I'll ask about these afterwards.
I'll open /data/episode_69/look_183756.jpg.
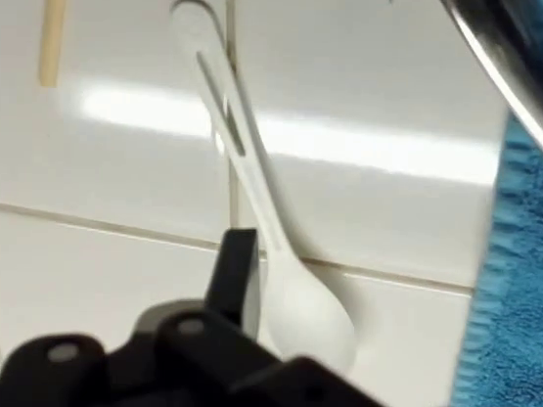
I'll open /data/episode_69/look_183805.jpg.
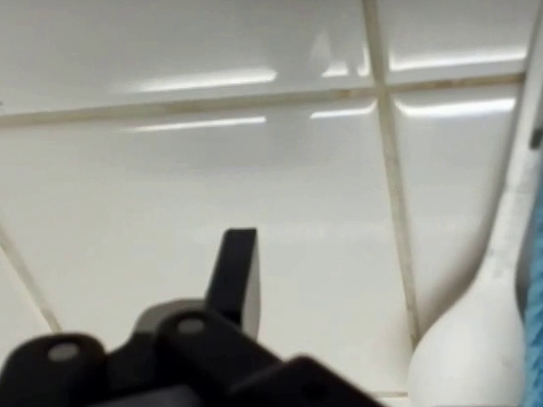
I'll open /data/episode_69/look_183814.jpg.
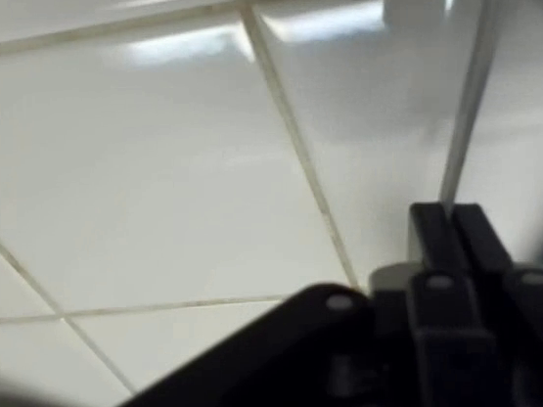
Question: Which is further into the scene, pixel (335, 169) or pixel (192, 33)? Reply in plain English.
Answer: When pixel (335, 169) and pixel (192, 33) are compared by camera distance, the farther is pixel (335, 169).

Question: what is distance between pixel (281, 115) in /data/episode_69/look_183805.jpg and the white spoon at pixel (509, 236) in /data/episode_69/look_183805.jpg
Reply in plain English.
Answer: The straight-line distance between pixel (281, 115) in /data/episode_69/look_183805.jpg and the white spoon at pixel (509, 236) in /data/episode_69/look_183805.jpg is 6.4 centimetres.

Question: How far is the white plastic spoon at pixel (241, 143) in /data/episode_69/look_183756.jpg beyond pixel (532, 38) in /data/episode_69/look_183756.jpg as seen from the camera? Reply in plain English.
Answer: Relative to pixel (532, 38) in /data/episode_69/look_183756.jpg, the white plastic spoon at pixel (241, 143) in /data/episode_69/look_183756.jpg is further back by 5.0 centimetres.

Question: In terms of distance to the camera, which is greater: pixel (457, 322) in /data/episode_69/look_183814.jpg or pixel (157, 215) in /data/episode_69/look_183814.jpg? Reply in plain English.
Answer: Seen from the camera, of pixel (457, 322) in /data/episode_69/look_183814.jpg and pixel (157, 215) in /data/episode_69/look_183814.jpg the further one is pixel (157, 215) in /data/episode_69/look_183814.jpg.

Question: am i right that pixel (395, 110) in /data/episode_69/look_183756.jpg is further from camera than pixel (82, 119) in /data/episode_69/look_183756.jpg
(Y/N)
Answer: N

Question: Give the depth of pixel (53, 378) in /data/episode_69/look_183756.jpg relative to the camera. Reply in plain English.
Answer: Looking through the camera, pixel (53, 378) in /data/episode_69/look_183756.jpg is about 10.4 centimetres away.

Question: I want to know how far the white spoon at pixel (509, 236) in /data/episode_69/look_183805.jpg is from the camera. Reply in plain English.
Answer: The distance from the camera to the white spoon at pixel (509, 236) in /data/episode_69/look_183805.jpg comes out to 17.2 centimetres.

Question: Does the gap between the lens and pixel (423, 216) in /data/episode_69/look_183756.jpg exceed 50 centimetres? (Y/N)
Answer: N

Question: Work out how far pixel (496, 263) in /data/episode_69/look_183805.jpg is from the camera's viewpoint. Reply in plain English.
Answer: Pixel (496, 263) in /data/episode_69/look_183805.jpg sits 17.9 centimetres from the camera.

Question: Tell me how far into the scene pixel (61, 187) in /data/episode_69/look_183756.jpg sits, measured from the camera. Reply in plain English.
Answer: The depth of pixel (61, 187) in /data/episode_69/look_183756.jpg is 25.4 centimetres.

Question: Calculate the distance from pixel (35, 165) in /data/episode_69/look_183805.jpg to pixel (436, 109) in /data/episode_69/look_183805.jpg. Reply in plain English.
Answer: The estimated distance from pixel (436, 109) in /data/episode_69/look_183805.jpg to pixel (35, 165) in /data/episode_69/look_183805.jpg is 10.1 centimetres.

